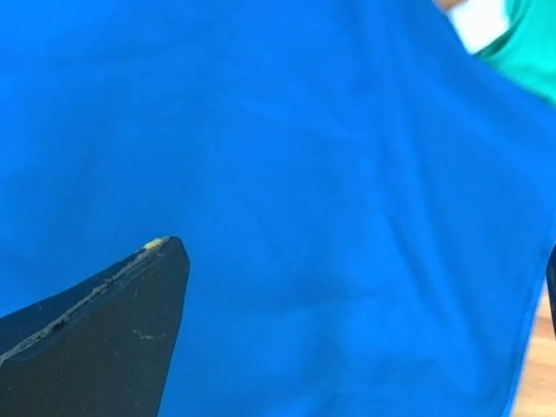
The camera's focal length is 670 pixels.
Is the separation between point (164, 80) and the camera under 200mm? Answer: nope
How far away from the viewer does point (540, 370) sit? Answer: roughly 394mm
Can you see whether point (505, 84) or point (10, 274) is farther from the camera? Answer: point (505, 84)
What's the depth of point (258, 206) in this frame? Answer: roughly 337mm
Let me know the depth of point (173, 225). Answer: roughly 320mm
From the camera, how far is point (87, 246)? Answer: roughly 305mm
In the actual world, point (173, 225) is how far from point (10, 274)? Answer: roughly 70mm
